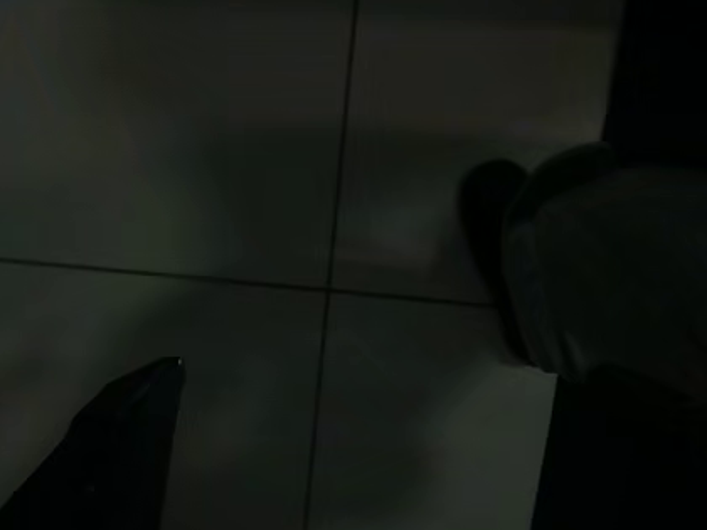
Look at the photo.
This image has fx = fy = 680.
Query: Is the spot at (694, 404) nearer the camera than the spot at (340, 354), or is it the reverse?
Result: the spot at (694, 404)
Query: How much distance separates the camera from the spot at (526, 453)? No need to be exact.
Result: 63cm
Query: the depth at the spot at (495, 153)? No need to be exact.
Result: 58cm
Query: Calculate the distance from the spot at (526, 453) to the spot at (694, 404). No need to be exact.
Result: 58cm
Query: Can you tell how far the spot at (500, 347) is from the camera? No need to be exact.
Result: 61cm
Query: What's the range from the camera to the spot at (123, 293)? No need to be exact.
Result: 59cm
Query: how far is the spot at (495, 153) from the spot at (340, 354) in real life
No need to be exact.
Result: 22cm
